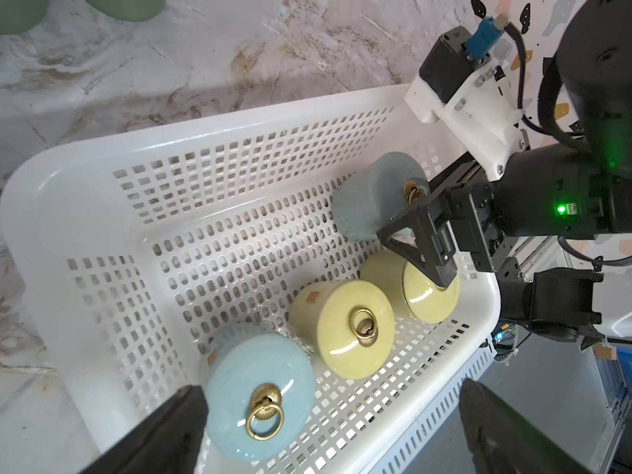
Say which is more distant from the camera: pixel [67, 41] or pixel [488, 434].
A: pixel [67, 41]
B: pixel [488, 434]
A
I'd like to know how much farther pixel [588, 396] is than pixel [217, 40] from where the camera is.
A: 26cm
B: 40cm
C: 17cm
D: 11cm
A
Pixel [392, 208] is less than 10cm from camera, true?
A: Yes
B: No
B
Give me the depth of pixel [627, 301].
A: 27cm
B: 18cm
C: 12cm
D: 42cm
A
